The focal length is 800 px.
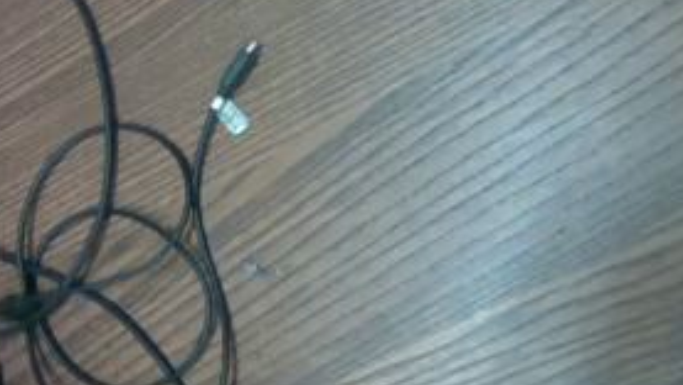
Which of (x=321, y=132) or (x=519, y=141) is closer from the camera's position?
(x=519, y=141)

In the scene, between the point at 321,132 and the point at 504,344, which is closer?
the point at 504,344

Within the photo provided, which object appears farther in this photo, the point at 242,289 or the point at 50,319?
the point at 50,319

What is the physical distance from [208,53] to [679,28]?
24.1 centimetres

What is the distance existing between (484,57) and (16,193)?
0.866 feet

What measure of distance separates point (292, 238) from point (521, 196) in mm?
121

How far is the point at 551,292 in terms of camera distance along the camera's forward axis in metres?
0.386

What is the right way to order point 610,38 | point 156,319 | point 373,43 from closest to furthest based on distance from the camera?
point 610,38
point 373,43
point 156,319

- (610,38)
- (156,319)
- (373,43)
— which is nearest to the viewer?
(610,38)

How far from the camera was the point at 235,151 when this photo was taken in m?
0.438

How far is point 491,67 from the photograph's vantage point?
1.310ft

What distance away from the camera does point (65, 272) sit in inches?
18.29

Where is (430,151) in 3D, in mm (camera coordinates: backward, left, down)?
(-407, -46, -21)

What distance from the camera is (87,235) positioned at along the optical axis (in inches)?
18.17

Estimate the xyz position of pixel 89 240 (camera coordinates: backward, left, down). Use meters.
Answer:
(-0.460, 0.130, 0.027)

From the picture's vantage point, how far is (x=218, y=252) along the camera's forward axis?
0.439 meters

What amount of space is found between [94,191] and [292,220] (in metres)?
0.110

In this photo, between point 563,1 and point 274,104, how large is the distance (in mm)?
156

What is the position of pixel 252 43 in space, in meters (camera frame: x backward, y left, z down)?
(-0.437, 0.043, -0.076)

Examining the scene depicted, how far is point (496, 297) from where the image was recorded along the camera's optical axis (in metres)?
0.394

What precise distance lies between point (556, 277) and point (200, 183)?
0.629ft

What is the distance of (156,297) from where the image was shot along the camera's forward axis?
449 mm

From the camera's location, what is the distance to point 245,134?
1.434 feet
